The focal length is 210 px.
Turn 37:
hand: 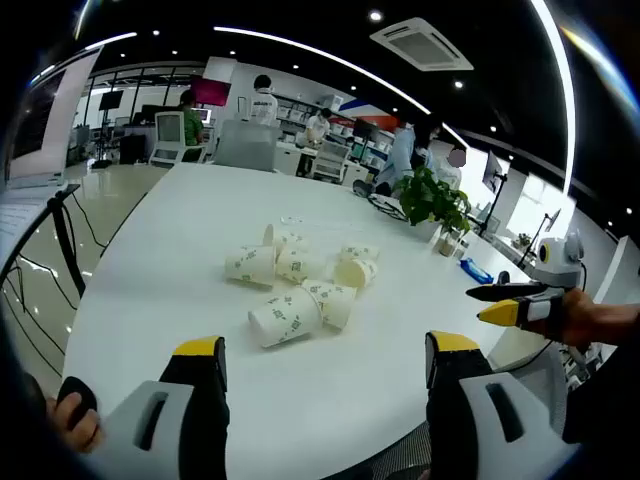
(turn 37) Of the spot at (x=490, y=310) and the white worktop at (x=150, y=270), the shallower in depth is the spot at (x=490, y=310).
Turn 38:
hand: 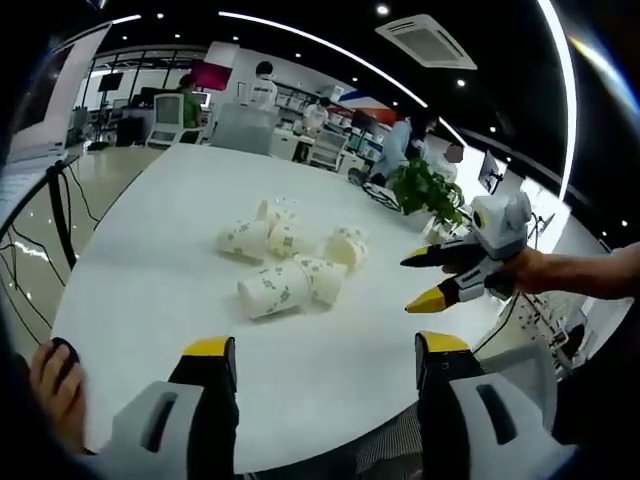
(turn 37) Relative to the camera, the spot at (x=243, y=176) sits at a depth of 0.913 m.
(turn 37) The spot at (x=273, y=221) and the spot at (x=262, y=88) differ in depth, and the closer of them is the spot at (x=273, y=221).
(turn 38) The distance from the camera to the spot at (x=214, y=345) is 0.084 m.
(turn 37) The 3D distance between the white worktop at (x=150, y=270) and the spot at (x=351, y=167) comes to 3.300 m.
